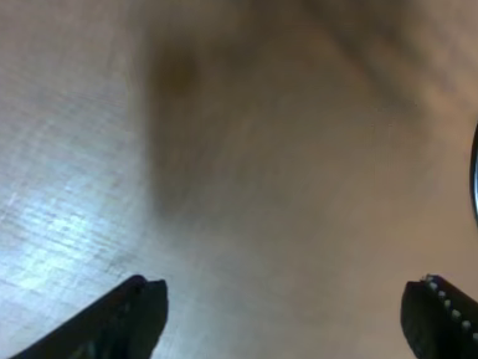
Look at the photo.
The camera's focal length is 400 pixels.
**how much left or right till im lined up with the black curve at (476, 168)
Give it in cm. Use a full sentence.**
The arm's lateral step to align the jaws with the black curve at (476, 168) is 9.3 cm right.

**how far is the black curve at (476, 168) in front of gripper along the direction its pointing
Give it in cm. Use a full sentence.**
The approach depth from the fingertips to the black curve at (476, 168) is about 10.4 cm.

